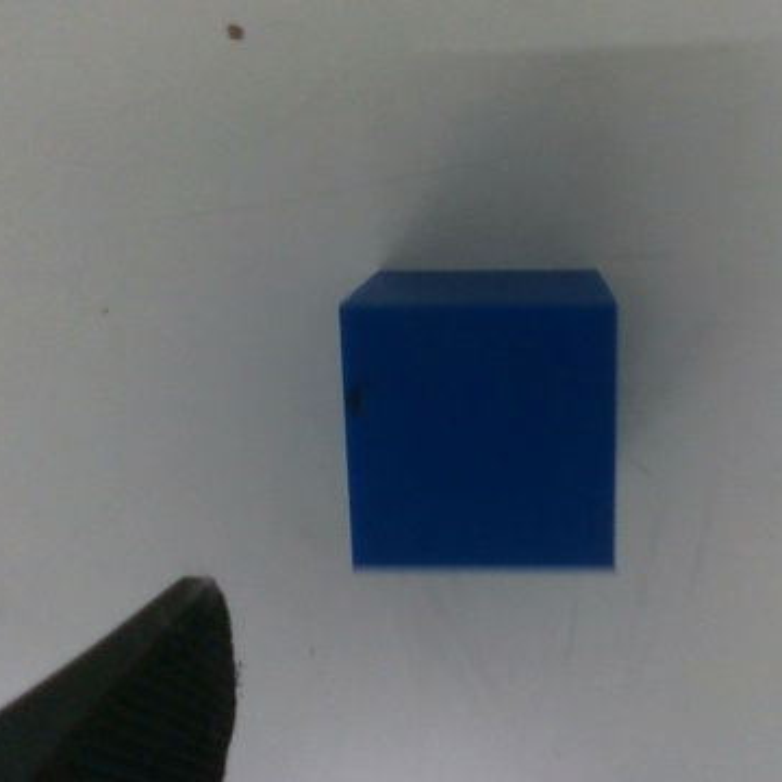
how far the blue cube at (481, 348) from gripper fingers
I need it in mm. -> Close to 65 millimeters.
